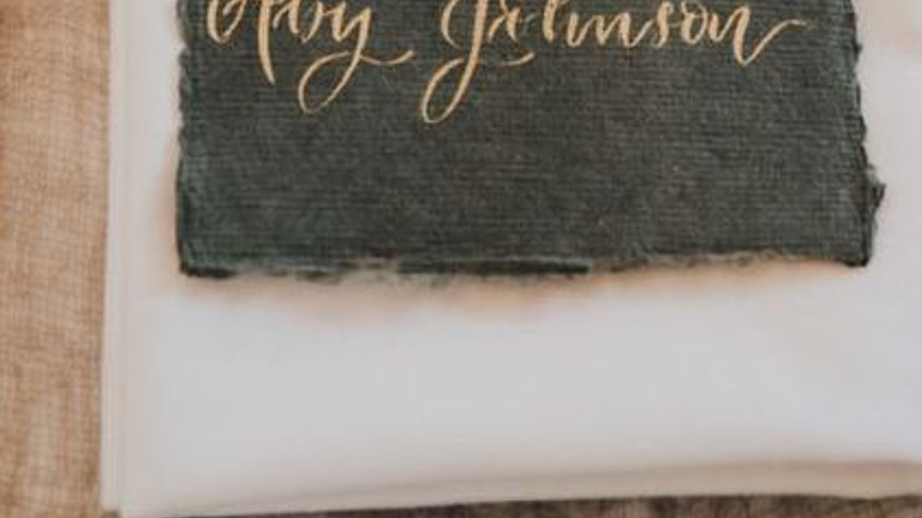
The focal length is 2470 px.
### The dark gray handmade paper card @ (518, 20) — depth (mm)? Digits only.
374

